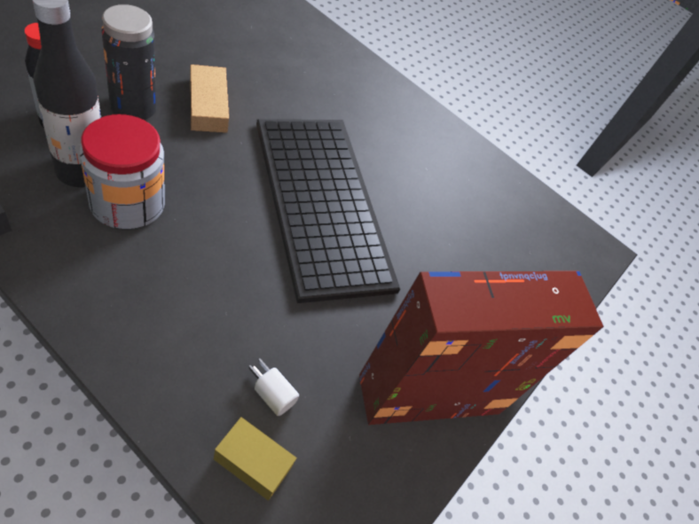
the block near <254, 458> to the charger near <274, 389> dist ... 73mm
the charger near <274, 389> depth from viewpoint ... 597mm
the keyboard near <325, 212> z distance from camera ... 765mm
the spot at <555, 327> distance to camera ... 494mm
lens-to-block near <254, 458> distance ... 551mm
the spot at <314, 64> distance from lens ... 963mm
